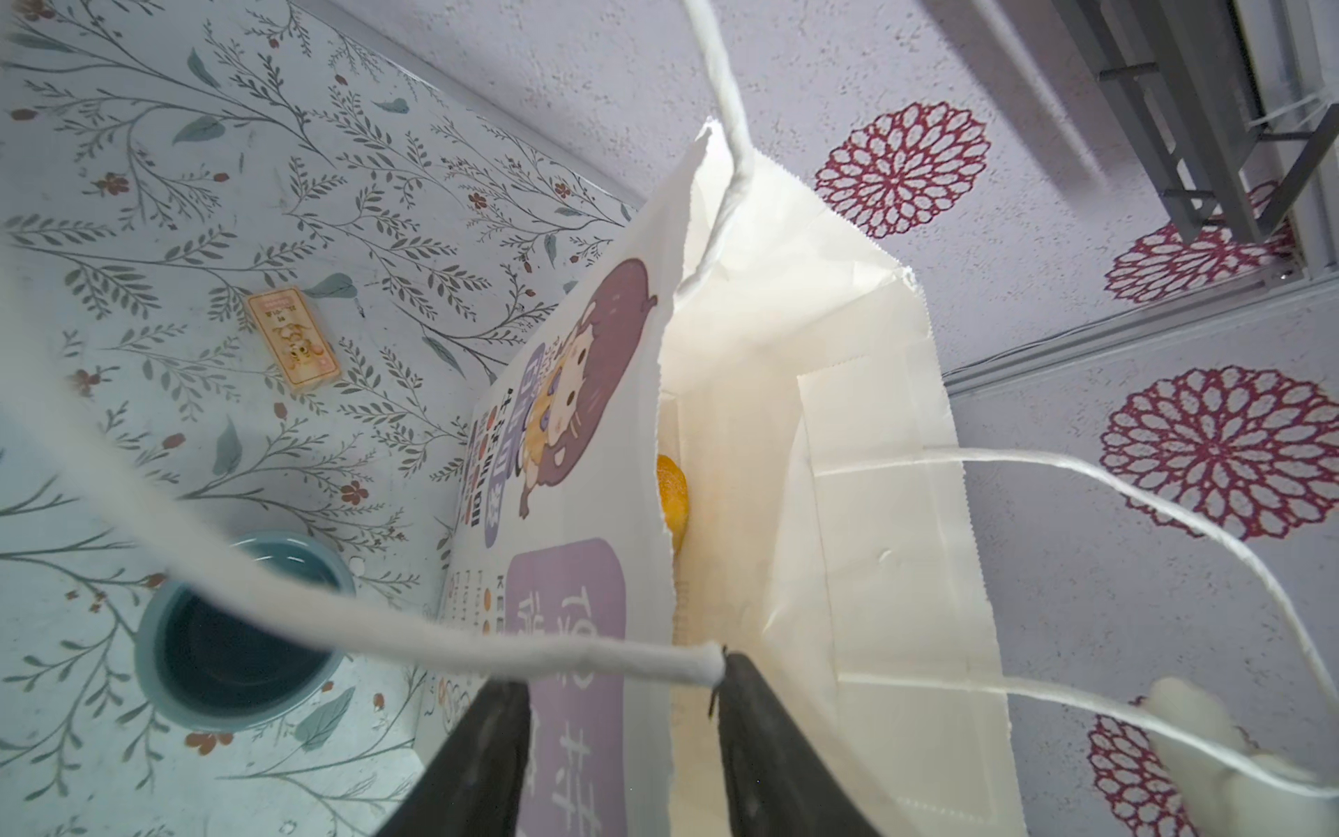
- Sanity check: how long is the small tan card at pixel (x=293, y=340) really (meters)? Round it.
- 0.06m.
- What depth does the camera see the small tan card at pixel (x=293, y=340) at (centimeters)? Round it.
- 29cm.
